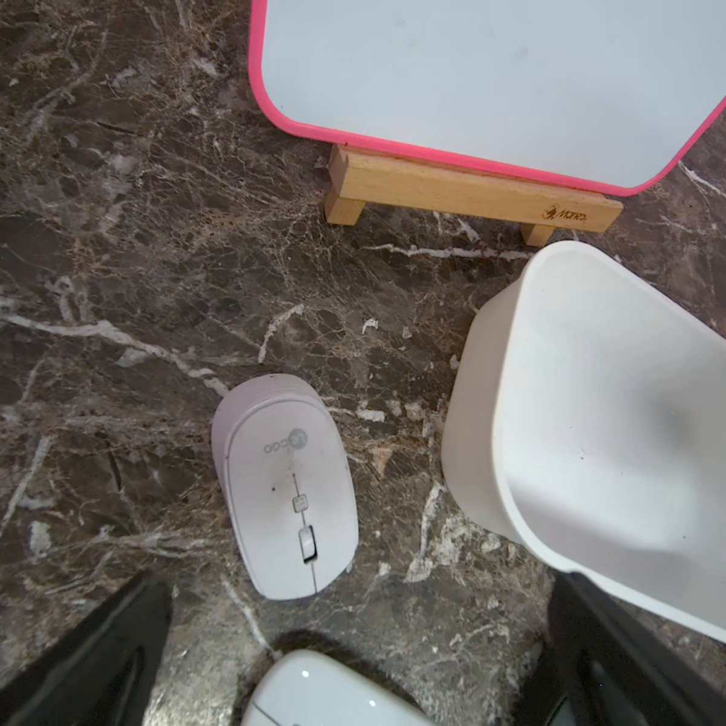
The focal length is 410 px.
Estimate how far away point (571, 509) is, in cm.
26.6
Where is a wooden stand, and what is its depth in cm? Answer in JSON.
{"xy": [374, 177], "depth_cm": 19.9}
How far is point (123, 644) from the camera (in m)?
0.074
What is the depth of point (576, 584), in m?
0.093
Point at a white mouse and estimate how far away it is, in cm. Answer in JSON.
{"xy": [282, 462], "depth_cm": 17.9}
